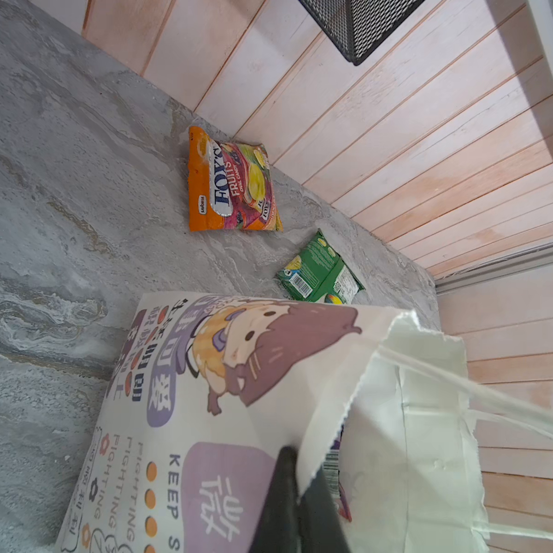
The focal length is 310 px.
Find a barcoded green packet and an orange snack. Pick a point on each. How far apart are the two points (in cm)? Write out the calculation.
Barcoded green packet: pixel (316, 277), depth ≈ 49.1 cm
Orange snack: pixel (230, 183), depth ≈ 41.0 cm
Gap across the image ≈ 16.6 cm
Depth gap = 49.1 - 41.0 = 8.1 cm
Total distance = √(gap across the image² + depth gap²) = √(16.6² + 8.1²) = 18.5 cm
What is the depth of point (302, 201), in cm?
56.2
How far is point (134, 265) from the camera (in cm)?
33.5
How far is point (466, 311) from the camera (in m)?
0.86
